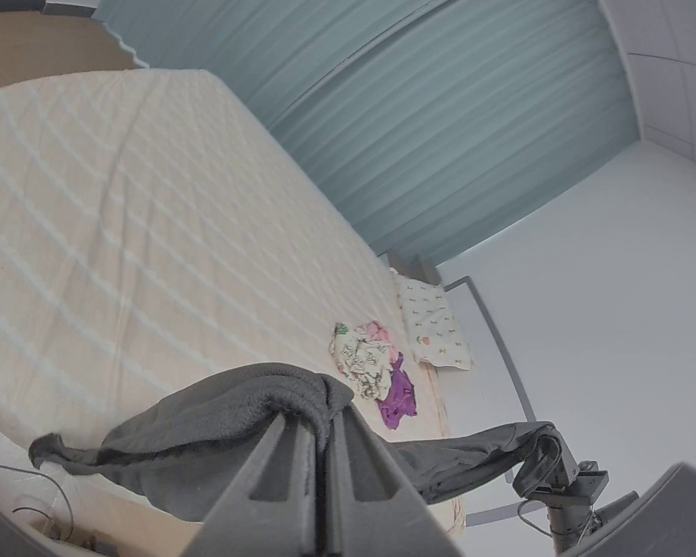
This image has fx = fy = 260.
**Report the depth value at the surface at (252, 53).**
118.7 cm

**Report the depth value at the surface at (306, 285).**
81.6 cm

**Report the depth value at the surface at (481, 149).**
158.0 cm

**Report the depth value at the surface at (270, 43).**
115.9 cm

